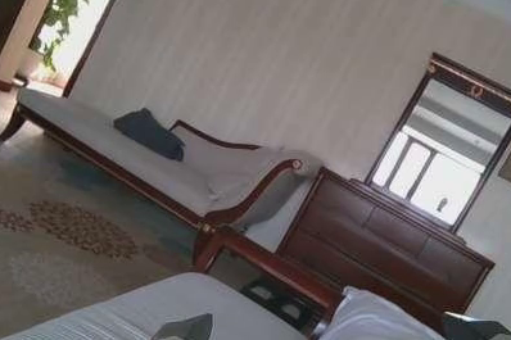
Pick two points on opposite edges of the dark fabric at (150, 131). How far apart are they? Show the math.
Physical span ≈ 45.5 cm
Edges: (125, 115), (183, 153)
Apparent span = √((183 − 125)² + (153 − 115)²) = 69 px
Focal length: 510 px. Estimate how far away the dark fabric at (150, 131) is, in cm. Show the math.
Depth = focal length × physical span / apparent span = 510 × 45.5 / 69 = 336.3 cm
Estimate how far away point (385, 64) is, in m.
3.405
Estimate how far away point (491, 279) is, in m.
3.299
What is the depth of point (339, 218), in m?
3.019
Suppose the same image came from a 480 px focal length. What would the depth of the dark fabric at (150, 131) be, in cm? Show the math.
Depth = focal length × physical span / apparent span = 480 × 45.5 / 69 = 316.5 cm
